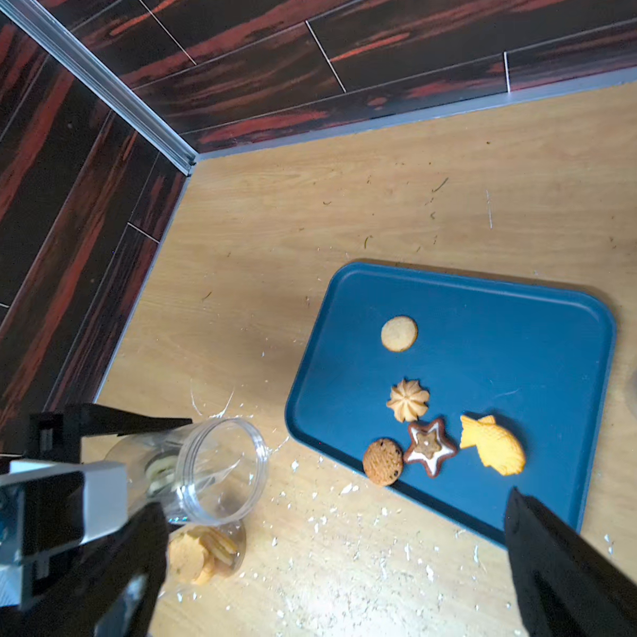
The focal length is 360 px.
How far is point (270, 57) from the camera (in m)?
0.525
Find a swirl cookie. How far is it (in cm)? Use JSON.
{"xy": [406, 401], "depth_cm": 37.1}
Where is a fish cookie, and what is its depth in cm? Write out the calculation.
Location: (493, 444)
Endpoints: (480, 458), (504, 428)
Size in pixels = sqrt((504 - 480)^2 + (458 - 428)^2) = 38 px
Physical size ≈ 3.3 cm
Depth = focal length * physical size / size in pixels = 360 * 3.3 / 38 = 31.3 cm
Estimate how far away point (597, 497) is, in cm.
28.5
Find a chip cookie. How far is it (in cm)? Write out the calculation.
Location: (383, 462)
Endpoints: (362, 462), (403, 462)
Size in pixels = 403 - 362 = 41 px
Physical size ≈ 4.1 cm
Depth = focal length * physical size / size in pixels = 360 * 4.1 / 41 = 36.0 cm
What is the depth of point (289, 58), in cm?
51.7
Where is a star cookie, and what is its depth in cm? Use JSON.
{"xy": [429, 447], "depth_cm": 34.0}
